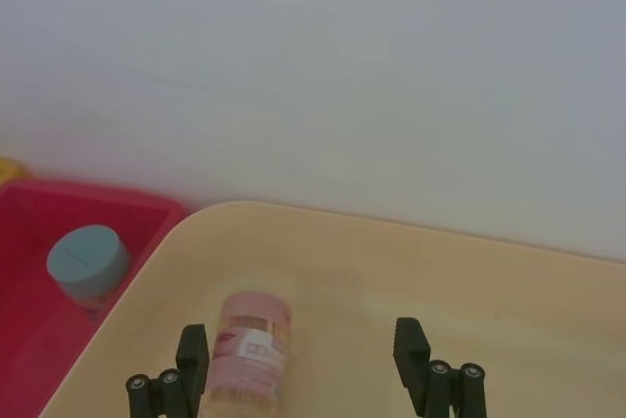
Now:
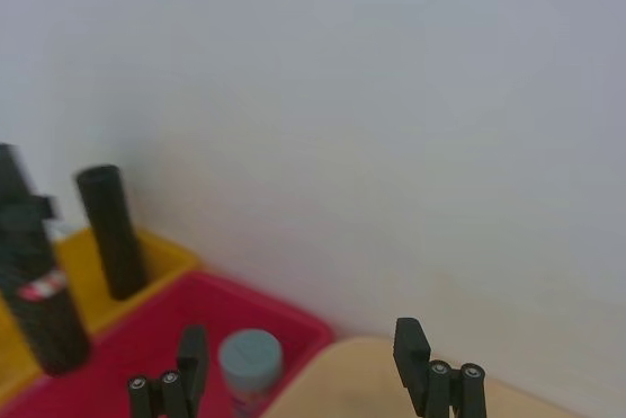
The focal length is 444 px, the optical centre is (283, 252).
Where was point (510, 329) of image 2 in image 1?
[359, 153]
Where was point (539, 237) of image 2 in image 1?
[361, 26]
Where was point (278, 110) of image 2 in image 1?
out of view
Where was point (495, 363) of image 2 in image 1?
[355, 195]
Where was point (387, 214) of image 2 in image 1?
[195, 45]
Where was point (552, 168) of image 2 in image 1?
out of view
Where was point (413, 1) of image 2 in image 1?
out of view
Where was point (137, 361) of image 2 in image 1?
out of view
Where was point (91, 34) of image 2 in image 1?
out of view
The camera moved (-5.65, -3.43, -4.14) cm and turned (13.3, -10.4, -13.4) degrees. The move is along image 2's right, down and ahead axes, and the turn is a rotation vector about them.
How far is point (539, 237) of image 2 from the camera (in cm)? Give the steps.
In image 1: (361, 26)
Lens distortion: small
Without the rotation = (361, 26) rotated by (-13.3, 10.4, 13.4) degrees = (476, 167)
Shift in y = 167 - 237 = -70 px
Pixels from centre = 167 - 252 = -85 px
Depth = (focal length * move down - pixels from centre * move ahead) / shift = (444 * (-3.43) - (-85) * (-4.14)) / (-70) = (-1522.92 - 351.9) / (-70) = -1874.82 / (-70) = 26.8 cm
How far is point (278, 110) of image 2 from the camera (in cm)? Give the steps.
In image 1: out of view, so can't triangulate
Depth ≈ 34.5 cm
